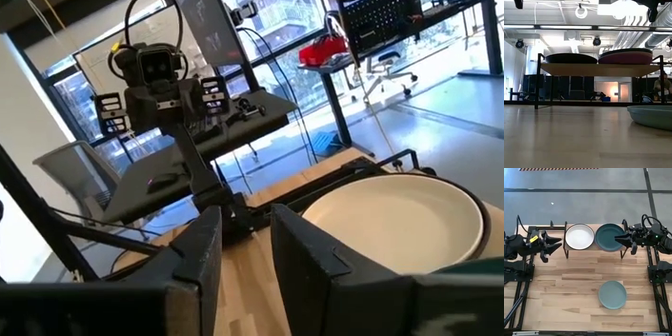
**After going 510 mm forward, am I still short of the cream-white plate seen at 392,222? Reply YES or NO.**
NO.

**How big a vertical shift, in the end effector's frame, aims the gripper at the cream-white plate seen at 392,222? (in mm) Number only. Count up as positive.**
-136

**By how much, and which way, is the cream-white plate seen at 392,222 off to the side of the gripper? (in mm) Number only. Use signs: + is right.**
+198

